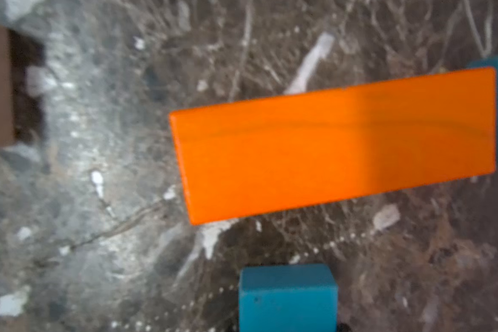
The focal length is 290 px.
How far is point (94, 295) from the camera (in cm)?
9.1
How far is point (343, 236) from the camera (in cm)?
9.7
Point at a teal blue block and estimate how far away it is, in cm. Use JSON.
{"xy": [287, 297], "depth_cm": 8.0}
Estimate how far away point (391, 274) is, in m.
0.102
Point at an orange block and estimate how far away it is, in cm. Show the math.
Location: (279, 153)
Opposite edges: (180, 168), (495, 116)
Size in pixels = √((495 − 180)² + (168 − 116)²) = 319 px
Physical size ≈ 8.7 cm
Distance from the camera = focal length × physical size ÷ size in pixels = 290 × 8.7 ÷ 319 = 7.9 cm
